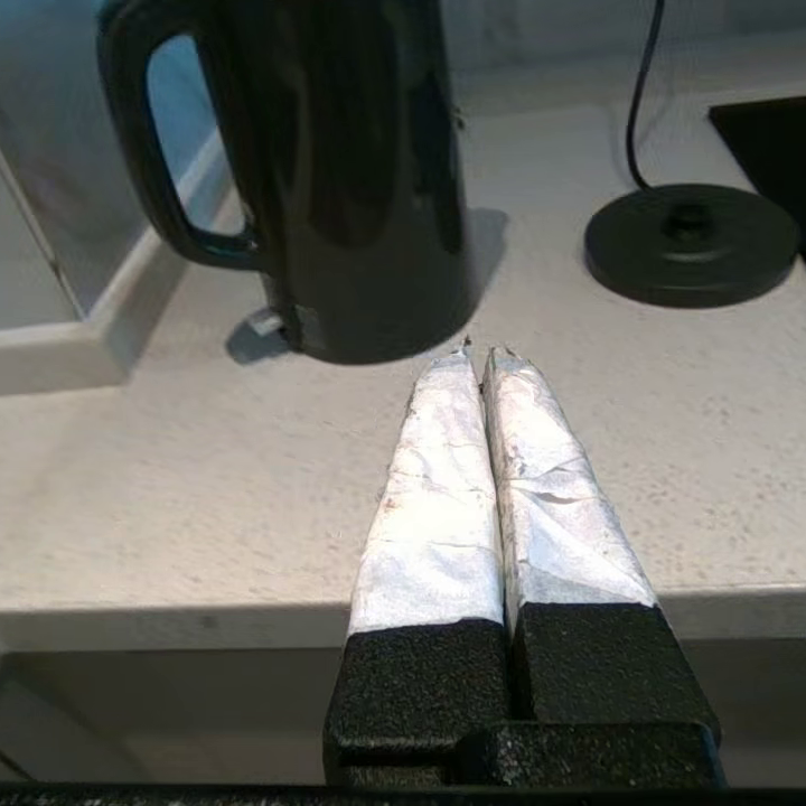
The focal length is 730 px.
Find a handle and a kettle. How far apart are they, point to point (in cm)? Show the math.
Handle: pixel (127, 37), depth ≈ 32.1 cm
Kettle: pixel (326, 68), depth ≈ 33.3 cm
Gap across the image ≈ 8.8 cm
Depth gap = 33.3 - 32.1 = 1.2 cm
Total distance = √(gap across the image² + depth gap²) = √(8.8² + 1.2²) = 8.9 cm
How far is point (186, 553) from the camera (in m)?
0.37
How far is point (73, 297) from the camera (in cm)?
46.8
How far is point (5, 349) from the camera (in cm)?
47.9
